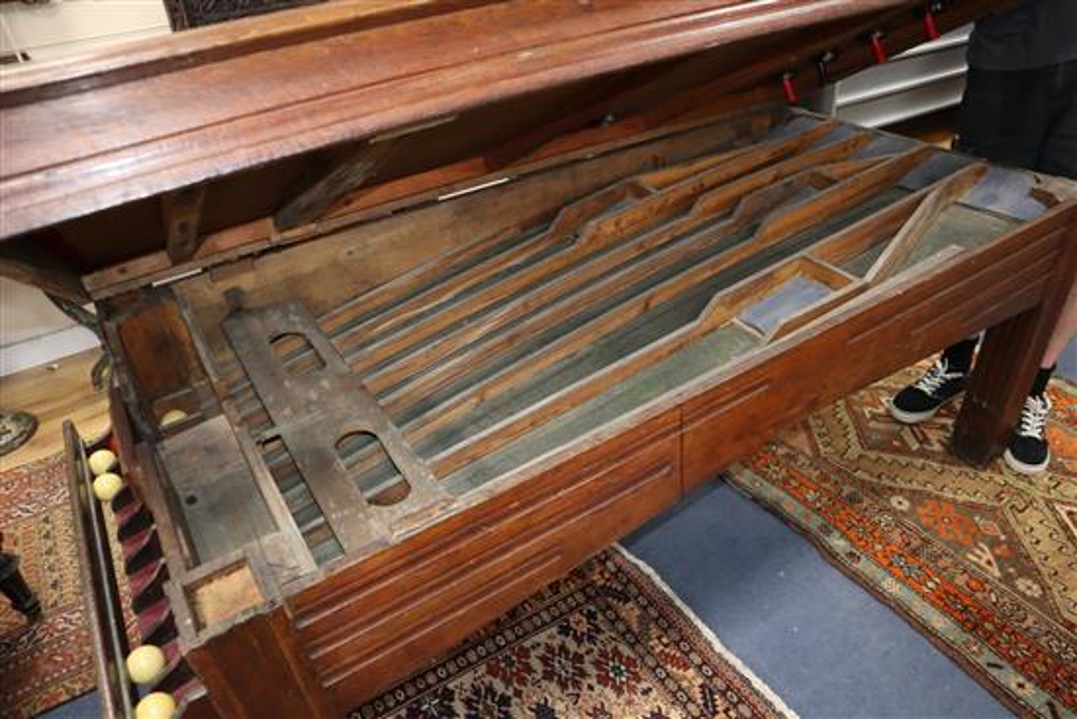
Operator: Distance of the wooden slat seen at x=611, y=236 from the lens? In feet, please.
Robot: around 7 ft
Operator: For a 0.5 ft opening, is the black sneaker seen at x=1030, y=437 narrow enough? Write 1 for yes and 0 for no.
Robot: 1
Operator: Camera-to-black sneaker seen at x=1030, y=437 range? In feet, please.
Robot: around 9 ft
